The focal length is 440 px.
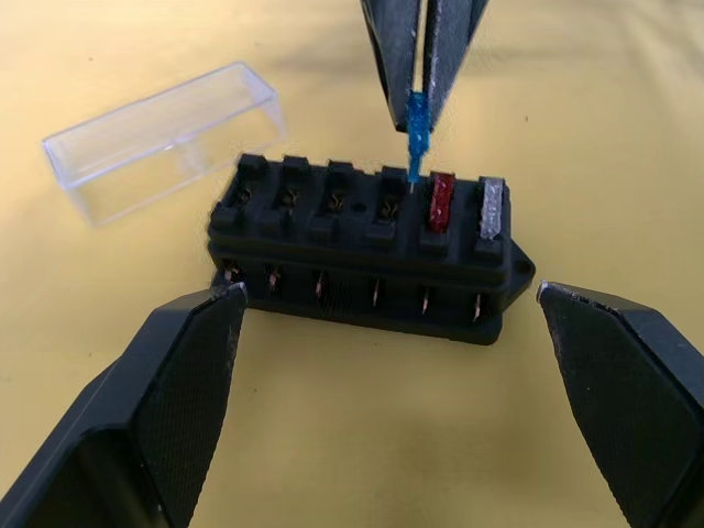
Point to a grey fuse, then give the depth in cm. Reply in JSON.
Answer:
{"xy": [490, 207], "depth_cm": 12.3}

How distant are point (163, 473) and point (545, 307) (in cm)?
8.3

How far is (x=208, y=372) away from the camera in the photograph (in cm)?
7.8

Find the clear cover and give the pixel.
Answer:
(165, 138)

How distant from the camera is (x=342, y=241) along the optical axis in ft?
0.417

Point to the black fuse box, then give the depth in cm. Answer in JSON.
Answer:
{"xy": [364, 248], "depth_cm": 12.5}

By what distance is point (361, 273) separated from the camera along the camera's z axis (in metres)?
0.128

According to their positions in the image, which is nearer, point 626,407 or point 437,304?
point 626,407

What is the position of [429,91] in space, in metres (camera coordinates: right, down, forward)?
(0.018, -0.039, 0.100)

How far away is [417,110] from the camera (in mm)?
102

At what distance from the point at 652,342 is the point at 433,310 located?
0.070m

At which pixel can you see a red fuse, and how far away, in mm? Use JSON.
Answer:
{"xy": [442, 201], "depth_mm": 125}

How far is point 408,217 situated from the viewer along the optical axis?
130 millimetres

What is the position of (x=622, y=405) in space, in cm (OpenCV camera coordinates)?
(4.6, 2.5, 7.3)

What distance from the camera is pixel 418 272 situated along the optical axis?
125mm

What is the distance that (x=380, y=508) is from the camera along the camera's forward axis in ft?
0.351

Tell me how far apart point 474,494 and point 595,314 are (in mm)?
56

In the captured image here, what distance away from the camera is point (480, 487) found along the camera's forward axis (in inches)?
4.15

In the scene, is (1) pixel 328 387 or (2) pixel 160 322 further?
(1) pixel 328 387

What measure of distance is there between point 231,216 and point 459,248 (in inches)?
2.63
